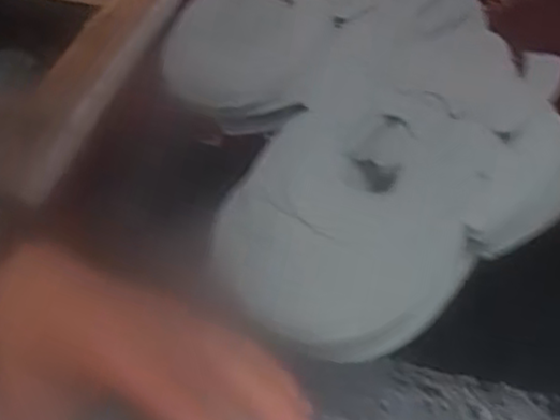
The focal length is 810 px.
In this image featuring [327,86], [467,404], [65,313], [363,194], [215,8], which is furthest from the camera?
[215,8]

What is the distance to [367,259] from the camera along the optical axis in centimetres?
37.9

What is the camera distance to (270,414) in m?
0.293

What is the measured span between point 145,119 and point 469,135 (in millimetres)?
192

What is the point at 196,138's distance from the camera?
1.571 feet

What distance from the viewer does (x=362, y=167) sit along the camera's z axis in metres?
0.411

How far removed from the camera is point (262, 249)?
0.384 m

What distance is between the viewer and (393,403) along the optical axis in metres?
0.357

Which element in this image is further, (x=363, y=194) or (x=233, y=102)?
(x=233, y=102)

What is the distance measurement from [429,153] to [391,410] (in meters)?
0.130

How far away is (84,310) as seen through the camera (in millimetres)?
289

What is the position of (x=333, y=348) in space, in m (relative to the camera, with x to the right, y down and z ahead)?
(0.024, 0.062, 0.371)

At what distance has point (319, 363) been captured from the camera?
368mm

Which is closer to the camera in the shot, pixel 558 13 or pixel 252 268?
pixel 252 268

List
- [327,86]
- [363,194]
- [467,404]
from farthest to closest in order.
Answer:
[327,86] → [363,194] → [467,404]

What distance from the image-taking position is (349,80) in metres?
0.450

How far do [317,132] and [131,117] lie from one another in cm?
12.6

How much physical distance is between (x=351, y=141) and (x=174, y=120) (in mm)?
118

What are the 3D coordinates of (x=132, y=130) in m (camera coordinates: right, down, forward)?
(-0.089, -0.048, 0.486)

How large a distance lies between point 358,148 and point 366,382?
0.121 m

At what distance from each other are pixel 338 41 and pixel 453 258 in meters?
0.169

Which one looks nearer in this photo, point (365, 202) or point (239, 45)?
point (365, 202)

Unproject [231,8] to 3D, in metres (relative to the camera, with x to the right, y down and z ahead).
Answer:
(-0.031, -0.128, 0.511)
